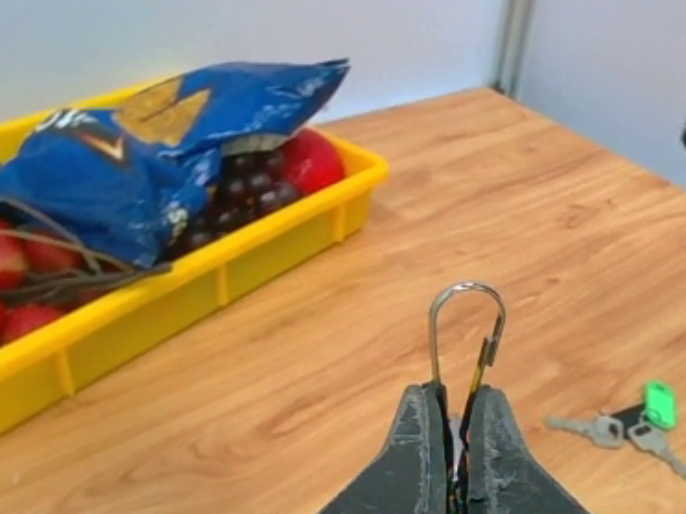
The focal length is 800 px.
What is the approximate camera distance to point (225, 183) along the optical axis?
0.60m

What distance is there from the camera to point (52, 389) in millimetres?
493

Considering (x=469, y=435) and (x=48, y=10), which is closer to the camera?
(x=469, y=435)

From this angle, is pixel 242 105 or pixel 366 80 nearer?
pixel 242 105

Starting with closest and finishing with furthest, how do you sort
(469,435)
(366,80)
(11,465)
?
(469,435) < (11,465) < (366,80)

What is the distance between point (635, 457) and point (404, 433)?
426 mm

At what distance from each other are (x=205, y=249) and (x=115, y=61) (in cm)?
27.3

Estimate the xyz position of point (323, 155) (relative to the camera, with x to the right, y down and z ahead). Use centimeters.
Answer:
(-1.3, -8.2, 66.8)

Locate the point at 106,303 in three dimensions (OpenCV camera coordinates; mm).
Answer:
(-136, 28, 492)

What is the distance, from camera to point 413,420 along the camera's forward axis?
0.12m

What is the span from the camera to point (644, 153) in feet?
3.03

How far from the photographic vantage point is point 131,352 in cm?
53.5

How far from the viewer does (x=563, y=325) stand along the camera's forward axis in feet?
1.97

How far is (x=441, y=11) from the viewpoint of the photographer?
94.1 cm

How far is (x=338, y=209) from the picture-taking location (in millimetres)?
640

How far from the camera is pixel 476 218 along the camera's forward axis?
72.9 cm

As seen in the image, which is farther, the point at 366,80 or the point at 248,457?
the point at 366,80

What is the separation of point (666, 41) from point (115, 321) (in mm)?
672

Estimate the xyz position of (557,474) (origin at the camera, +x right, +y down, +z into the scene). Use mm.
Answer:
(133, 134, 472)

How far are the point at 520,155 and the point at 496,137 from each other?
0.05 meters

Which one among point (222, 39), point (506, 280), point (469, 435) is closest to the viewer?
point (469, 435)

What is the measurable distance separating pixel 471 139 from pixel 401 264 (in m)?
0.27

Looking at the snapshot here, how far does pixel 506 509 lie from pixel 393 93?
89.8 centimetres
